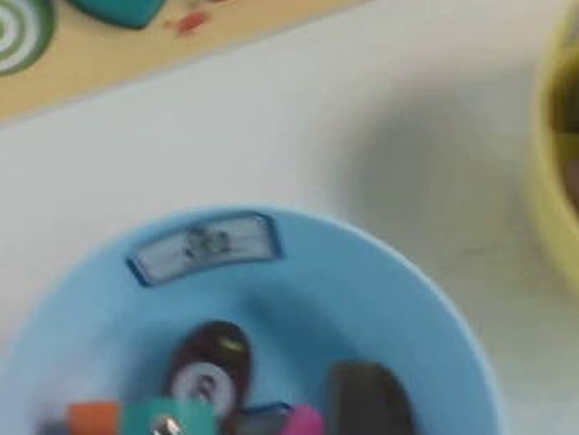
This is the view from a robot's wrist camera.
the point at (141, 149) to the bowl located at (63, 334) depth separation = 46 millimetres.
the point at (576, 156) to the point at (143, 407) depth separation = 58 millimetres.
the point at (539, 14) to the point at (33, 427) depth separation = 88 millimetres.
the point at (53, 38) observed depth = 301 millimetres.
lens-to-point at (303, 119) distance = 311 millimetres.
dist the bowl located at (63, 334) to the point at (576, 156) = 156 millimetres.
